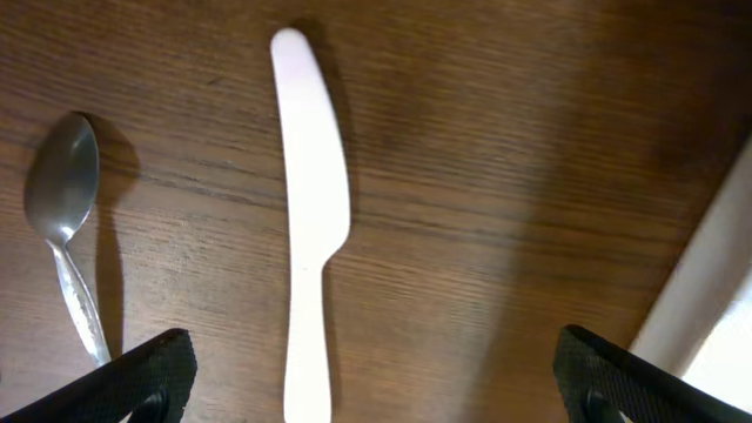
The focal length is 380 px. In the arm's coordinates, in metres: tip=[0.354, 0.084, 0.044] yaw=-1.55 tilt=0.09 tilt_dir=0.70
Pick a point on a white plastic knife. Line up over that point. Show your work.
White plastic knife: at (311, 212)
Spot straight below the gripper: (383, 249)
Error right in the picture ≈ -0.027 m
Error up in the picture ≈ 0.015 m
Picture right, in the arm's axes = (cos(yaw), sin(yaw)) = (cos(-1.55), sin(-1.55)) = (0.021, -1.000)
Picture up, in the arm's axes = (-sin(yaw), cos(yaw)) = (1.000, 0.021)
Move = error right × picture right + error up × picture up = -0.027 × (0.021, -1.000) + 0.015 × (1.000, 0.021) = (0.014, 0.027) m
Target = tip + move = (0.354, 0.084) + (0.014, 0.027) = (0.368, 0.111) m
Distance to move = √(0.014² + 0.027²) = 0.030 m
Lined up already (within 0.02 m)? 0.030 ≥ 0.02, so no
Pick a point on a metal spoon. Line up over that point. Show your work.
Metal spoon: at (65, 200)
Spot straight below the gripper: (383, 249)
Error right in the picture ≈ -0.109 m
Error up in the picture ≈ 0.021 m
Picture right, in the arm's axes = (cos(yaw), sin(yaw)) = (cos(-1.55), sin(-1.55)) = (0.021, -1.000)
Picture up, in the arm's axes = (-sin(yaw), cos(yaw)) = (1.000, 0.021)
Move = error right × picture right + error up × picture up = -0.109 × (0.021, -1.000) + 0.021 × (1.000, 0.021) = (0.019, 0.109) m
Target = tip + move = (0.354, 0.084) + (0.019, 0.109) = (0.373, 0.193) m
Distance to move = √(0.019² + 0.109²) = 0.111 m
Lined up already (within 0.02 m)? 0.111 ≥ 0.02, so no
